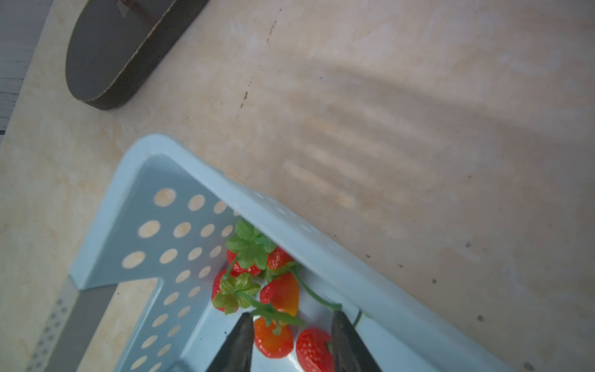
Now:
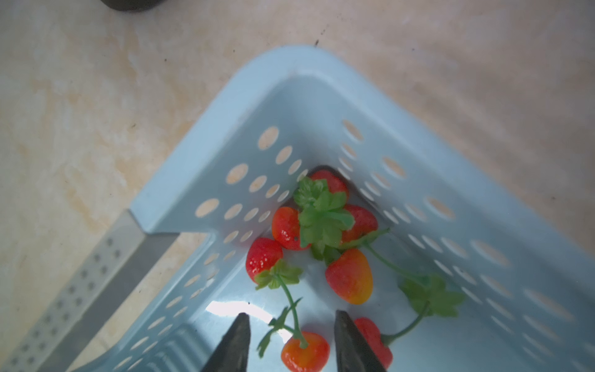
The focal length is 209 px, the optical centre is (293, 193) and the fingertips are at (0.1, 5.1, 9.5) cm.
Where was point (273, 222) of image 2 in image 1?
[227, 254]
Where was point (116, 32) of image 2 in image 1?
[106, 126]
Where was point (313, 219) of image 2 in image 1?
[240, 246]
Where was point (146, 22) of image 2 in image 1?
[125, 113]
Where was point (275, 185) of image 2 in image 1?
[207, 226]
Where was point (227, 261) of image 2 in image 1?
[196, 297]
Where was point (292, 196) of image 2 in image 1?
[236, 229]
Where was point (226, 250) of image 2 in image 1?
[187, 288]
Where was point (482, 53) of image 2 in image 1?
[378, 65]
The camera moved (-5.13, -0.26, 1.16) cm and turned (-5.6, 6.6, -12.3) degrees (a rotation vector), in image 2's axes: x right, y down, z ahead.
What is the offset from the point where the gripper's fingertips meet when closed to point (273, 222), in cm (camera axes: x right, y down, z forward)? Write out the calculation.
In image 1: (227, 254)
Lens distortion: small
Corrected for the turn = (227, 254) rotated by (5.6, -6.6, 12.3) degrees = (191, 217)
Shift in x = 191 − 273 = -82 px
Pixels from centre = 191 − 293 = -102 px
Depth = (focal length × move right − pixels from centre × move ahead) ÷ shift = (209 × (-5.13) − (-102) × 1.16) ÷ (-82) = (-1072.17 − (-118.32)) ÷ (-82) = -953.85 ÷ (-82) = 11.6 cm
Right of the camera = (x − centre x) × depth ÷ focal length = (273 − 293) × 11.6 ÷ 209 = -1.1 cm
Down from the camera = (y − centre y) × depth ÷ focal length = (222 − 193) × 11.6 ÷ 209 = 1.6 cm
Offset = (right, down, depth) − fingertips = (-1.1, 1.6, 11.6) − (0.1, 5.1, 9.5) = (-1.2, -3.5, 2.1) cm
Would the fingertips close on that exact spot? no
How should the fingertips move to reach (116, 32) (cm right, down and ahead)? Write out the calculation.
In image 1: (106, 126)
Lens distortion: small
Corrected for the turn = (106, 126) rotated by (5.6, -6.6, 12.3) degrees = (71, 44)
Shift in x = 71 − 116 = -45 px
Pixels from centre = 71 − 293 = -222 px
Depth = (focal length × move right − pixels from centre × move ahead) ÷ shift = (209 × (-5.13) − (-222) × 1.16) ÷ (-45) = (-1072.17 − (-257.52)) ÷ (-45) = -814.65 ÷ (-45) = 18.1 cm
Right of the camera ≈ -15.4 cm
Down from the camera ≈ -13.1 cm
Offset = (right, down, depth) − fingertips = (-15.4, -13.1, 18.1) − (0.1, 5.1, 9.5) = (-15.5, -18.2, 8.6) cm
Would the fingertips close on that exact spot? no
